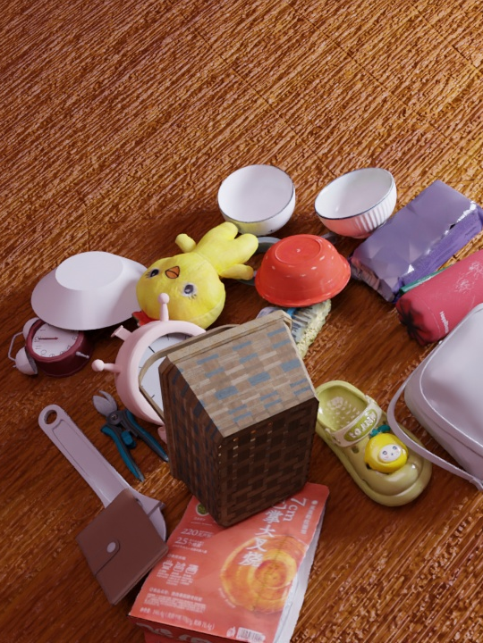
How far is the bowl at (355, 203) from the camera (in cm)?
116.5
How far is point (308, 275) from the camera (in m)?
1.07
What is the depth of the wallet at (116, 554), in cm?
93.2
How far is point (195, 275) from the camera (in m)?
1.08
